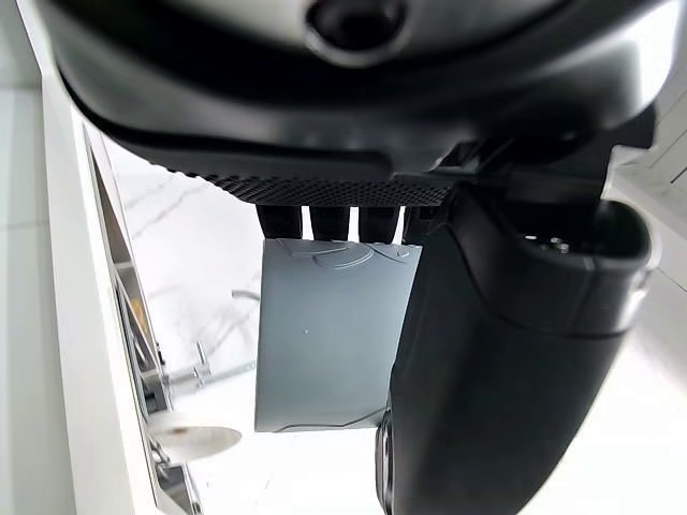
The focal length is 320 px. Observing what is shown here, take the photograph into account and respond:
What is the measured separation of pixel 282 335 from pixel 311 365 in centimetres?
1.5

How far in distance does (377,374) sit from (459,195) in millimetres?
73

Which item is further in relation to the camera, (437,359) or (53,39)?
(437,359)

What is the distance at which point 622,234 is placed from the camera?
0.05 metres

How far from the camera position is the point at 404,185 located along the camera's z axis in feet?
0.25

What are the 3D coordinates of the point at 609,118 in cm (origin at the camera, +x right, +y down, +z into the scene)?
(3.8, -2.3, 4.9)

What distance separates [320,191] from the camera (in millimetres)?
85

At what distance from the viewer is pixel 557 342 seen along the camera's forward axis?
0.05 meters

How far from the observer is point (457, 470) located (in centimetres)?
7.4

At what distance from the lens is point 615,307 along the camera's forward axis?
50mm

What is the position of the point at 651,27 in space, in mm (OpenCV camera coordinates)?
(35, -30, 39)

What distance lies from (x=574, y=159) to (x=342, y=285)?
82 millimetres

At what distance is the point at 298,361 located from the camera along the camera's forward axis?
115 millimetres

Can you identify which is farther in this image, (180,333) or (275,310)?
(180,333)

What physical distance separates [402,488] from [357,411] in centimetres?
3.0

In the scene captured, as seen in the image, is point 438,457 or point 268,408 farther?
point 268,408

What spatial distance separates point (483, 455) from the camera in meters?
0.07
